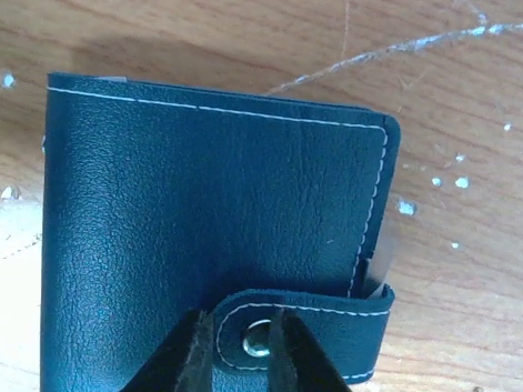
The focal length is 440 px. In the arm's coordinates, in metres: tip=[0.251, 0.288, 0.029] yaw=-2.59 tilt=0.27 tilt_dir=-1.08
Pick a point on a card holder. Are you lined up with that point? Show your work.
Card holder: pixel (233, 204)
Spot straight below the gripper: (245, 287)
Error right in the picture ≈ -0.002 m
Error up in the picture ≈ 0.027 m
Picture right, in the arm's axes = (cos(yaw), sin(yaw)) = (cos(-2.59), sin(-2.59)) = (-0.852, -0.524)
Picture up, in the arm's axes = (-sin(yaw), cos(yaw)) = (0.524, -0.852)
Move = error right × picture right + error up × picture up = -0.002 × (-0.852, -0.524) + 0.027 × (0.524, -0.852) = (0.016, -0.022) m
New position = tip + move = (0.251, 0.288) + (0.016, -0.022) = (0.267, 0.266) m
Length of the move = √(0.016² + (-0.022)²) = 0.027 m
Lined up (within 0.02 m)? 0.027 ≥ 0.02, so no
